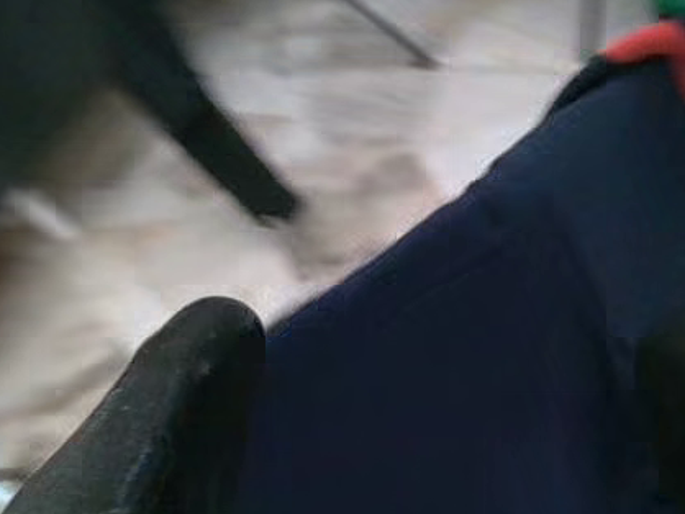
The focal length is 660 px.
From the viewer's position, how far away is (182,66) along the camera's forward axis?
1.014 m

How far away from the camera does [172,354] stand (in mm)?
79

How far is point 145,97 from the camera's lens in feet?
3.336

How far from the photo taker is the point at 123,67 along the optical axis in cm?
101.3

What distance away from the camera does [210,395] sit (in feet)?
0.249

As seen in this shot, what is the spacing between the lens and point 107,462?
0.062 m

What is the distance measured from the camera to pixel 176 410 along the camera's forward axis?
6.9 centimetres

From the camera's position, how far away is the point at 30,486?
0.064 m
